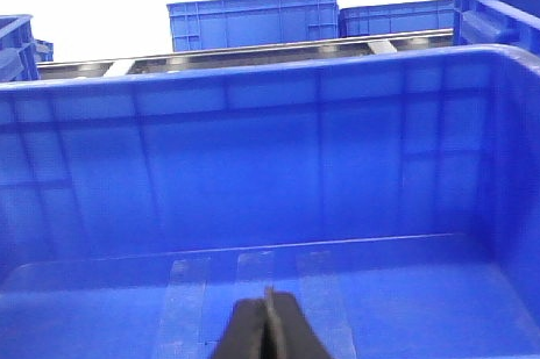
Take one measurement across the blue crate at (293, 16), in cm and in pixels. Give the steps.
Real span ≈ 42.6 cm
Edge pixels: (172, 27), (336, 14)
Span in the image = √((336 − 172)² + (27 − 14)²) = 165 px
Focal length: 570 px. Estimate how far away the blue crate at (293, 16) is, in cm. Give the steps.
Distance = focal length × real span / span in the image = 570 × 42.6 / 165 = 147.2 cm
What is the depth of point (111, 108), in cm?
43.9
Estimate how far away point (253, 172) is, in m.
0.464
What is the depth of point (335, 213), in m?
0.482
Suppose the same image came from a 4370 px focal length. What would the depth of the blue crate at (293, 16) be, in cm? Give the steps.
Distance = focal length × real span / span in the image = 4370 × 42.6 / 165 = 1128.3 cm
